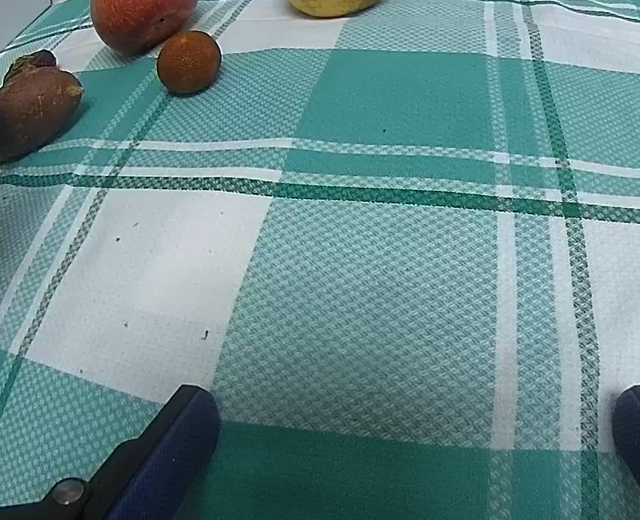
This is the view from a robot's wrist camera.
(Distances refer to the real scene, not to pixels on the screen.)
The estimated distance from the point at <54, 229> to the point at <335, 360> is 13.1 centimeters.
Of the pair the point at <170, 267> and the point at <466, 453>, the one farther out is the point at <170, 267>.
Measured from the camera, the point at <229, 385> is 12.0 centimeters away.
